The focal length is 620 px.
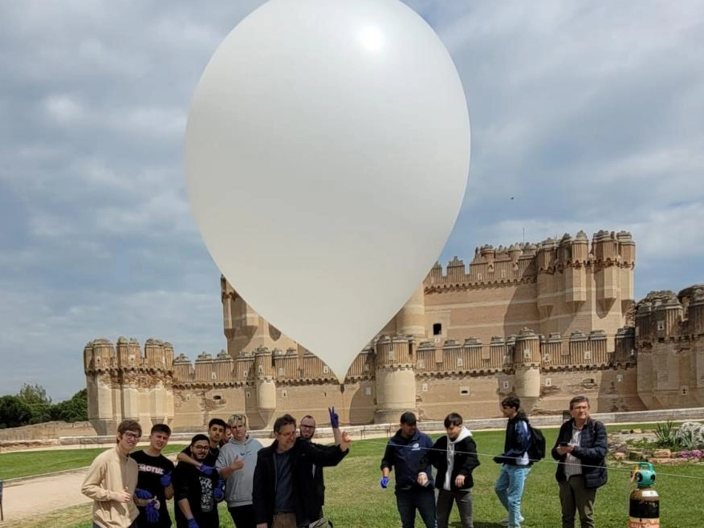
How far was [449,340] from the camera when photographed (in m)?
33.2

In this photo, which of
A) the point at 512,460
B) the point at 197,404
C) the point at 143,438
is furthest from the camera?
the point at 197,404

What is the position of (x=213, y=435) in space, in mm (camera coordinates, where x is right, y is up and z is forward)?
(-1180, -1465, 5256)

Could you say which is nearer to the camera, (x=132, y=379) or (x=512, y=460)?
(x=512, y=460)

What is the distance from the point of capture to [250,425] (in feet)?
115

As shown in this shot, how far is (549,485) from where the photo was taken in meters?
9.35

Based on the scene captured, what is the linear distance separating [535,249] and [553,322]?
4.82 meters

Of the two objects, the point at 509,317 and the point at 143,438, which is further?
the point at 509,317

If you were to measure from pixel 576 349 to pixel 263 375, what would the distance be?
1591cm

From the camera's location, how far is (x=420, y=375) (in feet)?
105

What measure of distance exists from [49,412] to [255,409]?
2899 cm

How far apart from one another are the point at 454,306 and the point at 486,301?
2018mm

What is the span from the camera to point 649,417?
21406 millimetres

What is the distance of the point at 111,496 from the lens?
13.7 feet

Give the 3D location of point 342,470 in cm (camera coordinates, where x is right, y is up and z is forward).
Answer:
(-20, -423, 1273)

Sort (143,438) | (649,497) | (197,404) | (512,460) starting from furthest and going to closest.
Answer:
(197,404) > (143,438) > (512,460) > (649,497)

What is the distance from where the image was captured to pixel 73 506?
34.0ft

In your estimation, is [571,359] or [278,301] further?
[571,359]

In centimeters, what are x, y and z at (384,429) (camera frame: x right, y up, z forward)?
(129, -674, 2540)

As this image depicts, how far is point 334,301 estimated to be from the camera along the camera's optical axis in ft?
16.0

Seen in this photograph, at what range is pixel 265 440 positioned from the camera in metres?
24.7

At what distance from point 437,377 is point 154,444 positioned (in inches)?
1116

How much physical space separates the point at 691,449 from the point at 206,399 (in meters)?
27.6
